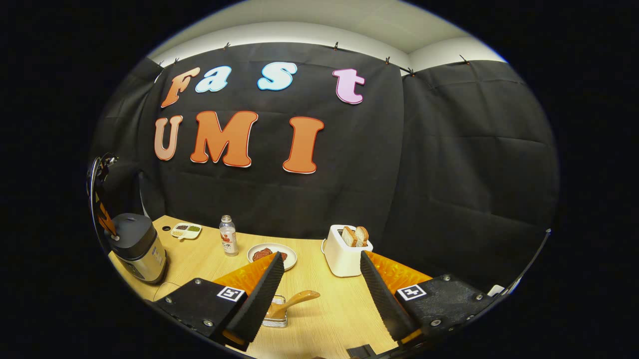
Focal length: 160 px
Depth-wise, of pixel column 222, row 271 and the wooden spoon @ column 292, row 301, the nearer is the wooden spoon @ column 292, row 301.
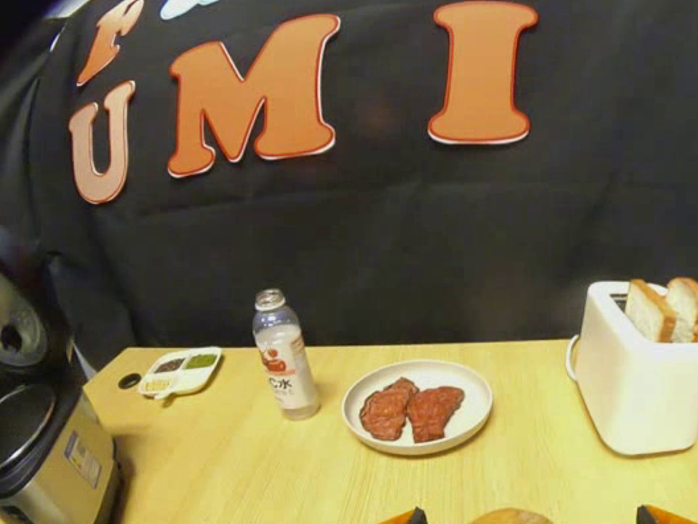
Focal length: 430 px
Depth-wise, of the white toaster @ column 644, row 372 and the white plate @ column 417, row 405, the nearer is the white toaster.
